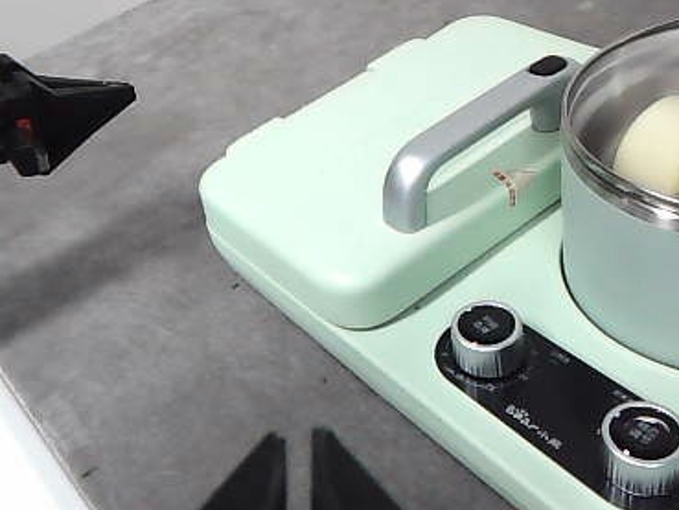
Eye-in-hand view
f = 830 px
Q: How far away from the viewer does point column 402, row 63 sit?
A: ~55.7cm.
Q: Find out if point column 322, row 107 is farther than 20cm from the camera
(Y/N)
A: Y.
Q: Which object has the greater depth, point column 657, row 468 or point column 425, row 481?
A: Point column 425, row 481.
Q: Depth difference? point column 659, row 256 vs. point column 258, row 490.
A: ~24.6cm.
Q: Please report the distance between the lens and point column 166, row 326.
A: ~53.6cm.
